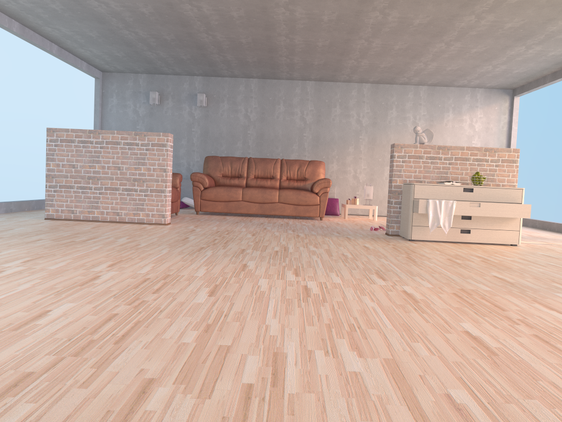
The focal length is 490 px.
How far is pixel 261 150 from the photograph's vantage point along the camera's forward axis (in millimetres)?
9180

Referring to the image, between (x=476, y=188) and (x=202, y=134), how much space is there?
5546 mm

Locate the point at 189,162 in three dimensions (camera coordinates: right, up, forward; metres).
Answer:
(-1.74, 0.92, 9.21)

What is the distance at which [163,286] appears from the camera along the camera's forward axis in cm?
247

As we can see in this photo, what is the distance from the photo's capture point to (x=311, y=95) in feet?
29.9

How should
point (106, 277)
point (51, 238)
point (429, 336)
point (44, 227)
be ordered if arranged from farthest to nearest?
point (44, 227), point (51, 238), point (106, 277), point (429, 336)

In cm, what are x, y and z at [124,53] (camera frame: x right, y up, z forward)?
(-245, 248, 764)

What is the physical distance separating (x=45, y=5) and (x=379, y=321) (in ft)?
18.3

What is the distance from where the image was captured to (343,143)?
914 cm

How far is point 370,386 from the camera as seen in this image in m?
1.34

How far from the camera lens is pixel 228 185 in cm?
807

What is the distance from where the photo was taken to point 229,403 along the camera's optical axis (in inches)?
47.2

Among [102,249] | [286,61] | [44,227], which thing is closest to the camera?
[102,249]

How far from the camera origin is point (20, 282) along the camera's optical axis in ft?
7.86

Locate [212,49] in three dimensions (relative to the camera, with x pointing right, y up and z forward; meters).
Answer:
(-1.02, 2.39, 7.21)

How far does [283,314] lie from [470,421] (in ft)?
3.21

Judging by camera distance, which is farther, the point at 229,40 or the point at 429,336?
the point at 229,40

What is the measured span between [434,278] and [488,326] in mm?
1045

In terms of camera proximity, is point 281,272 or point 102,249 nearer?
point 281,272

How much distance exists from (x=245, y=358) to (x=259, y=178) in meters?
6.71

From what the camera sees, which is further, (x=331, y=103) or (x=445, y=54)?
(x=331, y=103)

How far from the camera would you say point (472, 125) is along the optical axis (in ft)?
29.8

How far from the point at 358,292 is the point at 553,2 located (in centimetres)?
414
